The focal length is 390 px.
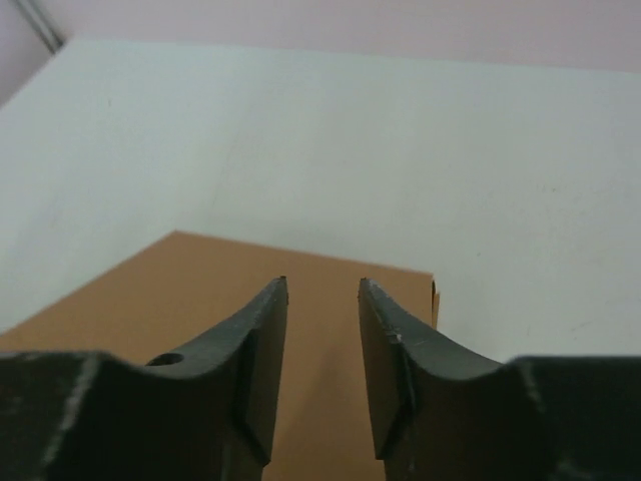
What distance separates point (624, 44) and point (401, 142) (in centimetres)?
32.4

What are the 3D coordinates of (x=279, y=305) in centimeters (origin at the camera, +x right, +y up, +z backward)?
(-1.3, -2.1, -12.9)

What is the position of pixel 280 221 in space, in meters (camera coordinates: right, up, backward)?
(-0.045, 0.020, -0.458)

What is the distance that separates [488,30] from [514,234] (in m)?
0.318

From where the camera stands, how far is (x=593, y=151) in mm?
460

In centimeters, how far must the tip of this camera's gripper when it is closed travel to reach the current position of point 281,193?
34.2

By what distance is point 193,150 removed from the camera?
541 mm

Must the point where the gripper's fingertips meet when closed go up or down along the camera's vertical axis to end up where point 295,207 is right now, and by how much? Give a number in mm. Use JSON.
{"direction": "up", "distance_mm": 53}

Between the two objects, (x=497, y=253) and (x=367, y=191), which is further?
(x=367, y=191)

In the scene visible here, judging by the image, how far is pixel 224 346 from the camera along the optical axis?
85 mm

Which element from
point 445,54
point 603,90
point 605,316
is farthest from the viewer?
point 445,54

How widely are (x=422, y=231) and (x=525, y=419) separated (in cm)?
39.9

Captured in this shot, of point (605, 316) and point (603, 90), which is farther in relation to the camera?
point (603, 90)

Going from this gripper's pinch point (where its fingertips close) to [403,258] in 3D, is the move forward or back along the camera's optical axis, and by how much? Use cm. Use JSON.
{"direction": "forward", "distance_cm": 25.7}

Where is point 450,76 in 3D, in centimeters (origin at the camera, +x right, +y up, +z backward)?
(18.7, 23.3, -57.0)

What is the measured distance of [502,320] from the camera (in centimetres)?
36.2

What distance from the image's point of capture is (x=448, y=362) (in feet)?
0.241

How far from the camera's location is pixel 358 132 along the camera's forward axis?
1.725 ft

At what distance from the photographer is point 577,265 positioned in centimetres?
38.1

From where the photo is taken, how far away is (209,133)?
0.558m

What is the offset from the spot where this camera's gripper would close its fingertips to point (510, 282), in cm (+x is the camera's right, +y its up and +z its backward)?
(18.3, -2.4, -23.0)

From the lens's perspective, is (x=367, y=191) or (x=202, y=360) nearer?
(x=202, y=360)

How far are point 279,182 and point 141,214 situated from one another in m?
0.173

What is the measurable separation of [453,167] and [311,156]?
174 millimetres

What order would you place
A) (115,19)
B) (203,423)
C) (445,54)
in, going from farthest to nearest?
(115,19) > (445,54) > (203,423)

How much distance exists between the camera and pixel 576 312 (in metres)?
0.358

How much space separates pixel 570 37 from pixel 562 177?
0.227 meters
